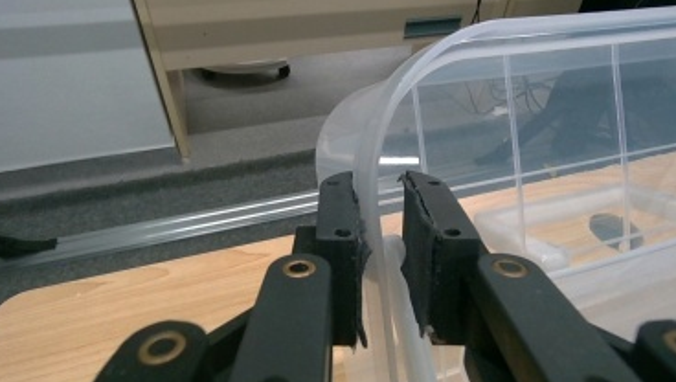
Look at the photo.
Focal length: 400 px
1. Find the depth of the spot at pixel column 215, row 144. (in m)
Estimated at 1.429 m.
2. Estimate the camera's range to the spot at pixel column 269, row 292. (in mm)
Roughly 66 mm.
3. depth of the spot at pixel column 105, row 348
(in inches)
Around 11.3 in.
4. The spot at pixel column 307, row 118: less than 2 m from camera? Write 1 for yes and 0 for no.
1
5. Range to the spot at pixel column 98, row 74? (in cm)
I'd say 108.3 cm.
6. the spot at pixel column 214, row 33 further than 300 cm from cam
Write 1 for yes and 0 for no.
0
